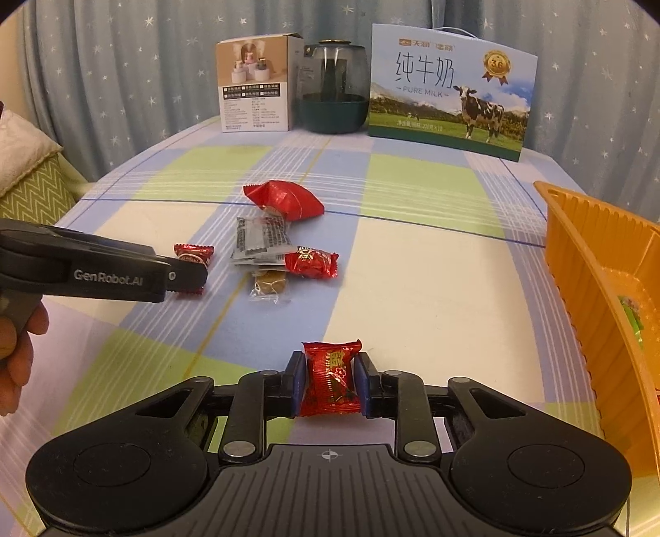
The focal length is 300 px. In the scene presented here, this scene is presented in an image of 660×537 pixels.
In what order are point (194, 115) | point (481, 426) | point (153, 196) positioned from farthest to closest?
1. point (194, 115)
2. point (153, 196)
3. point (481, 426)

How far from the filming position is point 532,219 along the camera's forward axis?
0.965 ft

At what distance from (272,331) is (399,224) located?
156 mm

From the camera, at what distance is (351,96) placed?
443 mm

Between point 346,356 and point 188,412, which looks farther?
point 346,356

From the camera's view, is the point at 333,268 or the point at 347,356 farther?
the point at 333,268

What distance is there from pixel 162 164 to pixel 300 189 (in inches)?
11.52

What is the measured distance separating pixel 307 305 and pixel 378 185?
0.626 ft

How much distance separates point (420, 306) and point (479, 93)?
0.405 metres

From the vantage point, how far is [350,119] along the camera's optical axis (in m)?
0.464

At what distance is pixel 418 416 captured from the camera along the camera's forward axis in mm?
69

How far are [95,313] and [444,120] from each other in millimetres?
528

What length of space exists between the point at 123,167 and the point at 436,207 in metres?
0.497

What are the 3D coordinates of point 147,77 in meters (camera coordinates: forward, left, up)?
(0.626, 0.526, 0.604)

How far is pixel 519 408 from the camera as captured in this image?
6.6 cm

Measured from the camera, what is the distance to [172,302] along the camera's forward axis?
0.683 ft

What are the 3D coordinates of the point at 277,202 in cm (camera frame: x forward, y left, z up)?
(25.9, 4.5, 7.2)

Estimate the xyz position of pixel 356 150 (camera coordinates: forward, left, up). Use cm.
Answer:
(42.0, -4.0, 19.7)

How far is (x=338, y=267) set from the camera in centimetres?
23.5

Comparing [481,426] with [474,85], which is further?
[474,85]

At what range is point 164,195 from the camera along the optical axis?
334mm

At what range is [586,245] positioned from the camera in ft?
0.510

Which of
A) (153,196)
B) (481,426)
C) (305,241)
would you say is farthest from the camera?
(153,196)
